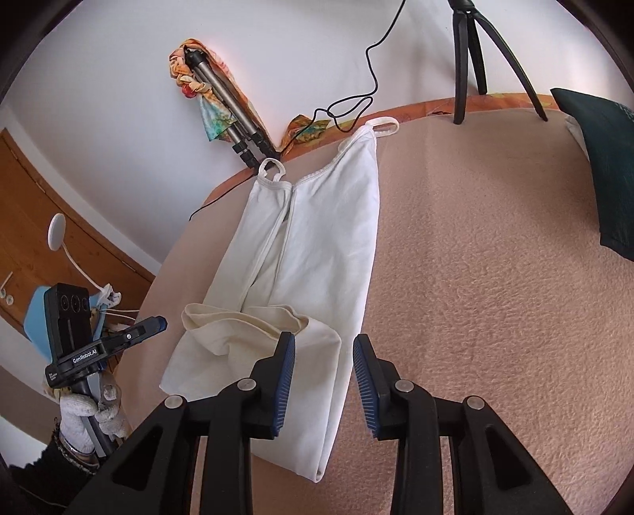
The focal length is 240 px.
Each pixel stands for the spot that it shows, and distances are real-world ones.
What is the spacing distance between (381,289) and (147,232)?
1.46m

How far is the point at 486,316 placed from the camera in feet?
0.36

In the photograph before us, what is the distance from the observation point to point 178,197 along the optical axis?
0.76m

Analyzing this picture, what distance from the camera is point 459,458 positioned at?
0.162ft

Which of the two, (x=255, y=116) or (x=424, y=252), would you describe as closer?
(x=424, y=252)

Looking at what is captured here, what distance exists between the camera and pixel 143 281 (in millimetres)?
1436

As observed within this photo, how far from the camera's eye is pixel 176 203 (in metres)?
0.81

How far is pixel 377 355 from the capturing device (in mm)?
134

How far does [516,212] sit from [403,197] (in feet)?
0.33

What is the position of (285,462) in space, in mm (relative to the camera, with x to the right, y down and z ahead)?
(-21, 113, 115)

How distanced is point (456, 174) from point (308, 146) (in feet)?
0.97

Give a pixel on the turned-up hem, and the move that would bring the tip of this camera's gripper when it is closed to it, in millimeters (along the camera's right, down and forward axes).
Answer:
[238, 329], offset (-58, 2, 31)

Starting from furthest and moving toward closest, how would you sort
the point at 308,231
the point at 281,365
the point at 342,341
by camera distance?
1. the point at 308,231
2. the point at 342,341
3. the point at 281,365

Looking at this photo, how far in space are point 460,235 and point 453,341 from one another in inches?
2.96

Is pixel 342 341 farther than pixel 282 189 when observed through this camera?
No

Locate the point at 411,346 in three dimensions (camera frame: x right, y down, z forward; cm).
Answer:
(5.1, 4.0, 12.6)

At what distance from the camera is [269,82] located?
1.105 ft

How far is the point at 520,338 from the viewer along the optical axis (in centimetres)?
9.3
